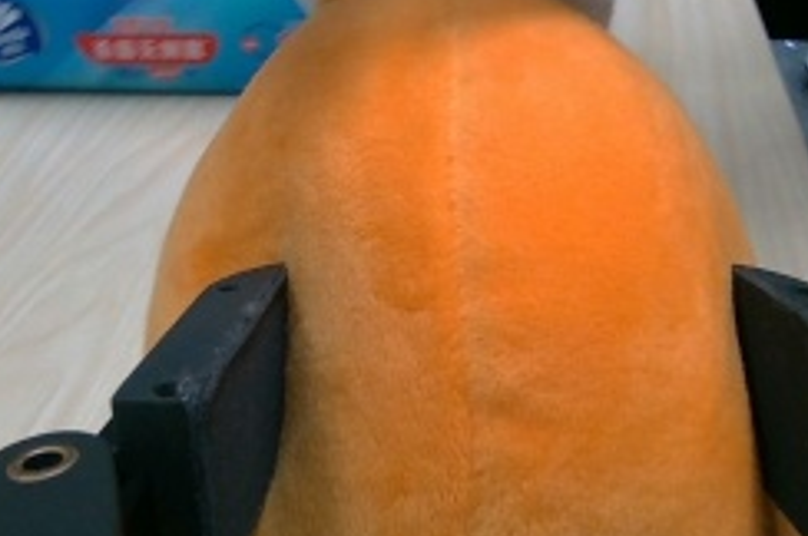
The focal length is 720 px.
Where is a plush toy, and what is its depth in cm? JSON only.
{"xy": [518, 511], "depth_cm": 7.4}
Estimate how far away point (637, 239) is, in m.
0.088
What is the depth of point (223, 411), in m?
0.068
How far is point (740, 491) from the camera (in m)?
0.082
